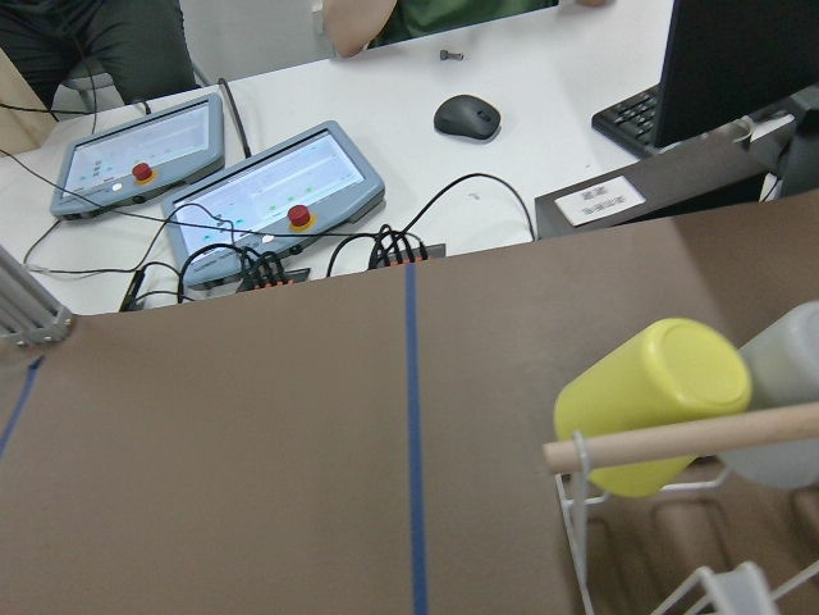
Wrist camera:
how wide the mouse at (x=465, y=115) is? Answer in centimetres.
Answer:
It measures about 6.3 centimetres.
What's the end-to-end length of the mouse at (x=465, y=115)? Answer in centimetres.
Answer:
I'd guess 9.7 centimetres.
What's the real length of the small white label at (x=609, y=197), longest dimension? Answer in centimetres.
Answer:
Looks like 8.1 centimetres.
